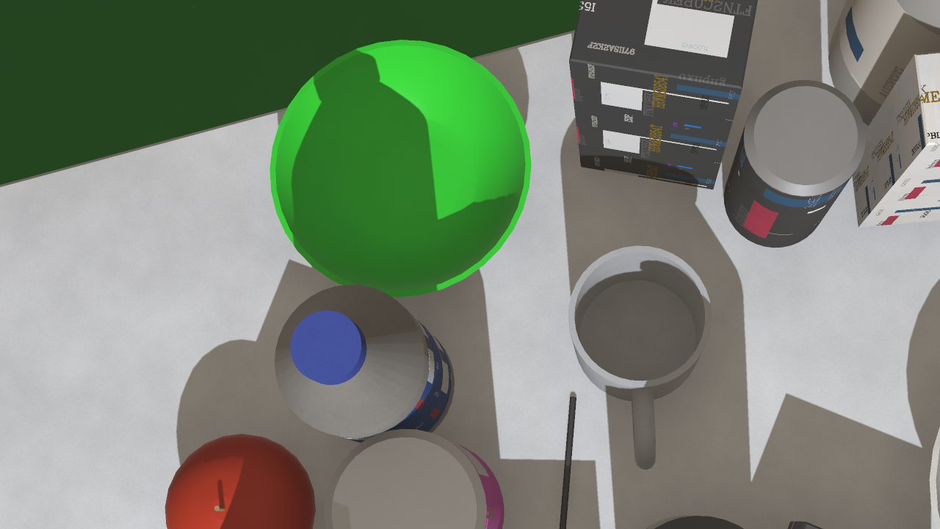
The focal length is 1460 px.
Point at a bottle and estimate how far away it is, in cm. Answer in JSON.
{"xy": [362, 365], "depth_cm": 61.4}
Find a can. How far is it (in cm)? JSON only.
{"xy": [792, 162], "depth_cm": 63.9}
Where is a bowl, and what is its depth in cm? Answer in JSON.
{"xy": [400, 167], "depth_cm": 79.2}
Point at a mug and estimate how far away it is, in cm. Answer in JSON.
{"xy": [640, 330], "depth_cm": 76.3}
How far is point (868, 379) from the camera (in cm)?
75.1
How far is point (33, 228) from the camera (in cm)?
81.1
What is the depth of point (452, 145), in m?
0.790
